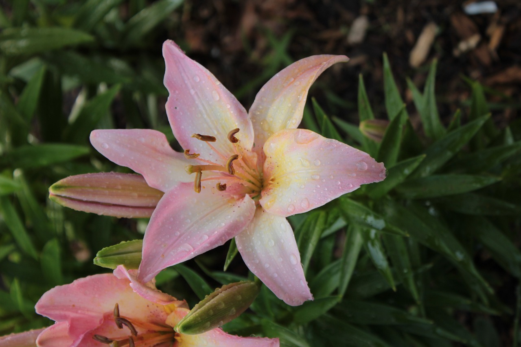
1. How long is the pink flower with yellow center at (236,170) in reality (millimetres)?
around 150mm
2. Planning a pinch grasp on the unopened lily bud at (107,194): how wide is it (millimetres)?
22mm or so.
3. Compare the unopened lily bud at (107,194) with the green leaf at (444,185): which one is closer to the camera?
Going with the unopened lily bud.
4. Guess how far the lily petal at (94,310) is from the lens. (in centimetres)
Depth: 35.0cm.
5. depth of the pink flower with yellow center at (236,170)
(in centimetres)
I'd say 36.5cm.
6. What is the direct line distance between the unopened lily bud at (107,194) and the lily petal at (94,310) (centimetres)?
6.2cm or so.
